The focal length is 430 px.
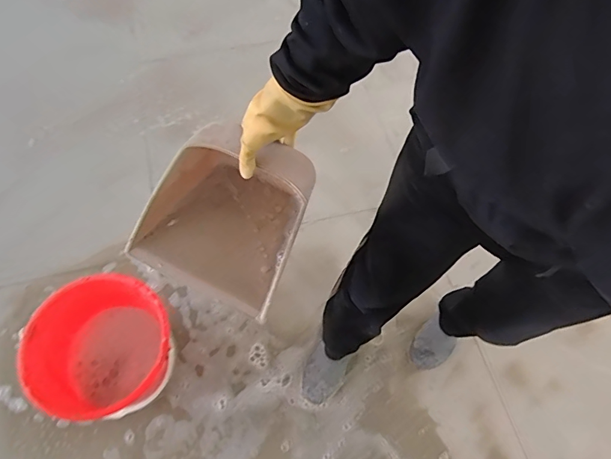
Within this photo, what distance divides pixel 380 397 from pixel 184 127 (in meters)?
1.13

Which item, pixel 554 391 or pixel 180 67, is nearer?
pixel 554 391

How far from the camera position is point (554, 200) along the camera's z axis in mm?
255

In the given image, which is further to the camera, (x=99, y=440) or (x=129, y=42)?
(x=129, y=42)

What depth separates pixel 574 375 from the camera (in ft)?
3.94

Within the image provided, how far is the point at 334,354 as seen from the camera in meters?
1.07

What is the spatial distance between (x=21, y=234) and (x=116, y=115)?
1.704 feet

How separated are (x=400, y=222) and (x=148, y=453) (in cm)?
85.4

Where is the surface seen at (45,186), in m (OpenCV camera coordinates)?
(-0.796, -0.131, 1.294)

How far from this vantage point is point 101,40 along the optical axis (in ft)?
5.39

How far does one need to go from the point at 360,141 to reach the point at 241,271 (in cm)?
99.7

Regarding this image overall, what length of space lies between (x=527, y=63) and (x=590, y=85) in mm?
30

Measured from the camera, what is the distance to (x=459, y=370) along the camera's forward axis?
118.1 centimetres

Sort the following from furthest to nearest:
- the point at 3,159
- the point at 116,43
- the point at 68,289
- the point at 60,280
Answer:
the point at 116,43
the point at 3,159
the point at 60,280
the point at 68,289

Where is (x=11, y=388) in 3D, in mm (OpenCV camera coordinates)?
(-764, 414, 1099)

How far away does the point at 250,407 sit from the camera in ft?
3.61

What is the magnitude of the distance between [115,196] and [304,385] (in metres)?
0.90

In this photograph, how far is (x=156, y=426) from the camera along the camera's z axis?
108.0 cm

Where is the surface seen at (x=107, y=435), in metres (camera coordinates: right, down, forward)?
(-0.512, 0.532, 1.102)

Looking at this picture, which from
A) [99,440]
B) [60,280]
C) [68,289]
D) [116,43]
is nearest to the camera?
[68,289]

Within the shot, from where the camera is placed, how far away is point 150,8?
180.8 cm

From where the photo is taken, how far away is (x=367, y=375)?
115.9 cm

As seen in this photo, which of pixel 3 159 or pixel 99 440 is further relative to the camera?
pixel 3 159
